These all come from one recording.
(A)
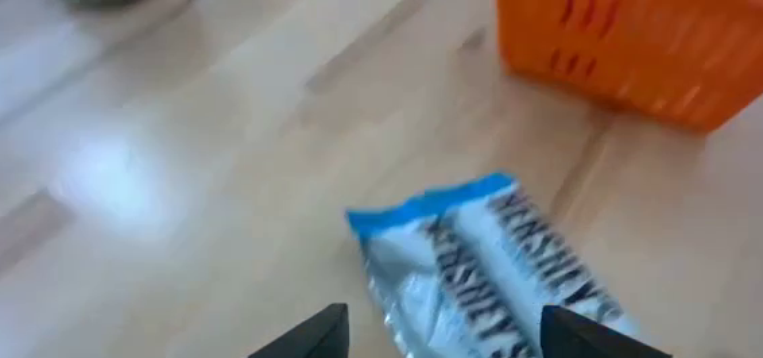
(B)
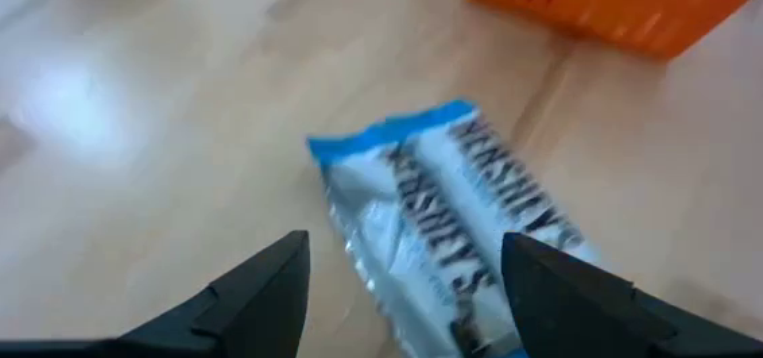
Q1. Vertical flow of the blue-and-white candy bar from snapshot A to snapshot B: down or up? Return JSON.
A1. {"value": "up"}

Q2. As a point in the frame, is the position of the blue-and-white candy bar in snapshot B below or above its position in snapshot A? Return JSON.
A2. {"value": "above"}

